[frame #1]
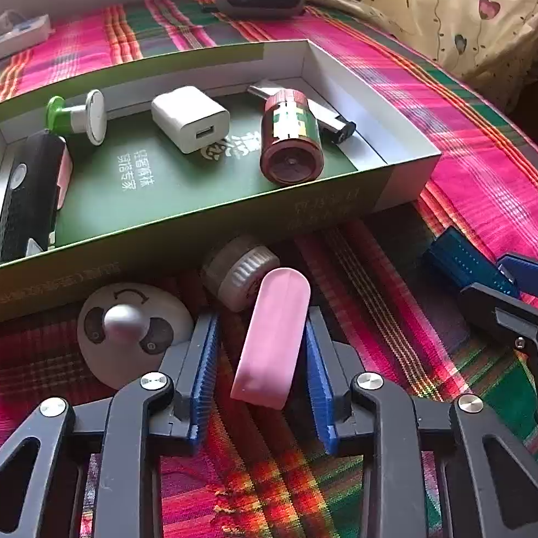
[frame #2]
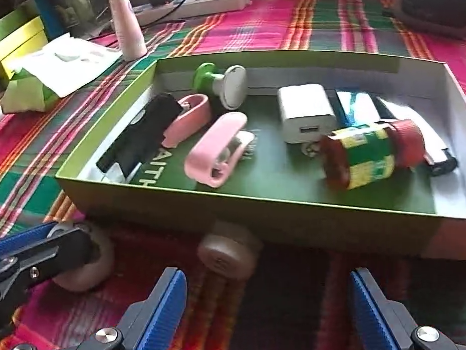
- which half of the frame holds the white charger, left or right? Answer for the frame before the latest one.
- Left
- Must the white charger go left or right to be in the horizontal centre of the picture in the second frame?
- Left
